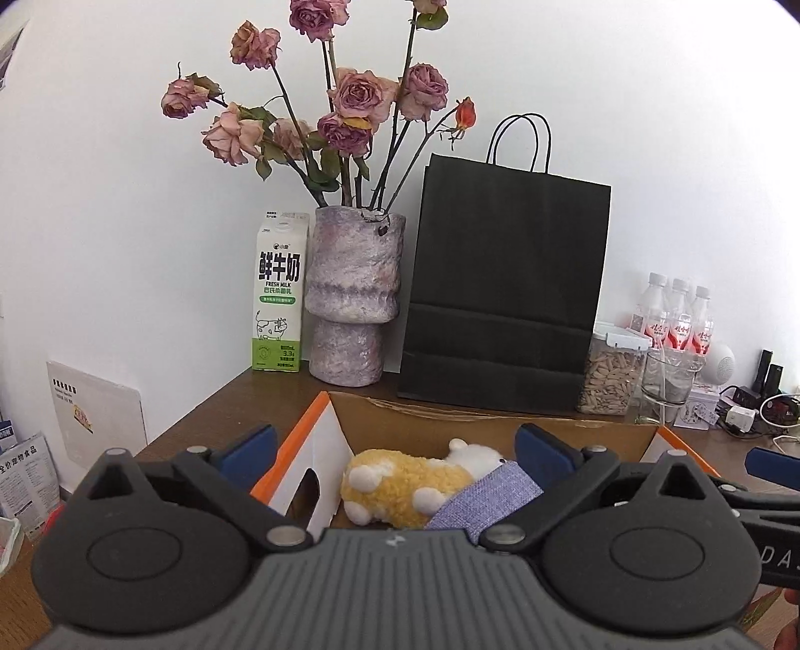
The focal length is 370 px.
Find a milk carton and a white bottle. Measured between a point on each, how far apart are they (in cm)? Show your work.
Milk carton: at (284, 231), depth ≈ 49.5 cm
White bottle: at (701, 319), depth ≈ 51.3 cm
Difference in the image plane ≈ 72.1 cm
Depth difference = 51.3 - 49.5 = 1.8 cm
Distance = sqrt(difference in the image plane^2 + depth difference^2) = sqrt(72.1^2 + 1.8^2) = 72.1 cm
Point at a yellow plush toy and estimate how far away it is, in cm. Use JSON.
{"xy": [395, 488], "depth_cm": 23.1}
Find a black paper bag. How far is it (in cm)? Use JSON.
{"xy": [509, 244], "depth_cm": 45.8}
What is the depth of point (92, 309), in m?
0.66
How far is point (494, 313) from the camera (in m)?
0.47
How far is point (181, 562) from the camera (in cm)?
4.5
